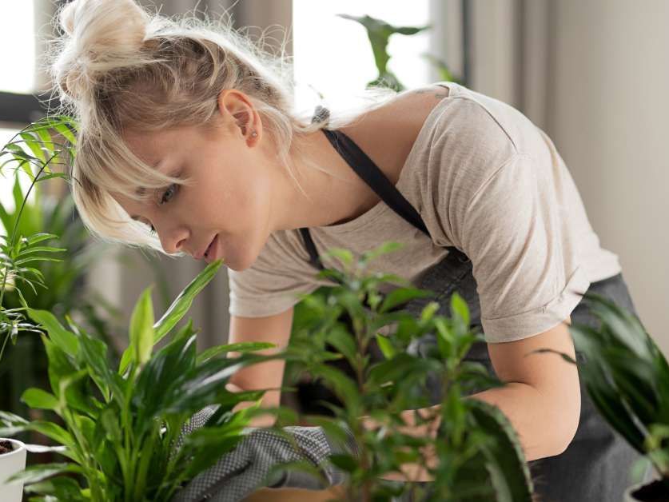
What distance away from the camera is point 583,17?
2928 millimetres

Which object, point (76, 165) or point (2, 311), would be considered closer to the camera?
point (2, 311)

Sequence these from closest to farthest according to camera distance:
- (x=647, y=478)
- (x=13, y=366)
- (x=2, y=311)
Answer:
(x=2, y=311) → (x=647, y=478) → (x=13, y=366)

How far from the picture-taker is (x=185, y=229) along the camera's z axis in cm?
106

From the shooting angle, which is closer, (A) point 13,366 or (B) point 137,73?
(B) point 137,73

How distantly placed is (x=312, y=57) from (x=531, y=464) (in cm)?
174

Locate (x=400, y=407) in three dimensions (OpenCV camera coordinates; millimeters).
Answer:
(38, 91, 461)

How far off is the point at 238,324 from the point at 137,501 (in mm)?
742

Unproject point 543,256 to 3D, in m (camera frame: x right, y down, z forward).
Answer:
(0.26, 0.01, 0.96)

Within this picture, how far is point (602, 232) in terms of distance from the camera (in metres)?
2.93

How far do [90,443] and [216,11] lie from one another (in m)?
1.68

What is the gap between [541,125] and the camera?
3028 millimetres

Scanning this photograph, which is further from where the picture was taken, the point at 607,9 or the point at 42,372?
the point at 607,9

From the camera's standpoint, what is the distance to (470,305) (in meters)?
1.24

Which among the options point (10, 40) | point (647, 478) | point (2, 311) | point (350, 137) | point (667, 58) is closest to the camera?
point (2, 311)

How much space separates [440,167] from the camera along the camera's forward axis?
1028 millimetres

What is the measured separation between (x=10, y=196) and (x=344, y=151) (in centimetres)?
132

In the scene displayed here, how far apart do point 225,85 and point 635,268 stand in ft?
7.06

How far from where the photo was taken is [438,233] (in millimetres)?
1109

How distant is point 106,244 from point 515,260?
1.30 meters

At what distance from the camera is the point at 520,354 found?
92 centimetres

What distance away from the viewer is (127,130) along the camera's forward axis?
1.02 meters

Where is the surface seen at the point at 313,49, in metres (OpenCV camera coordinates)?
(-0.07, -0.65, 2.55)
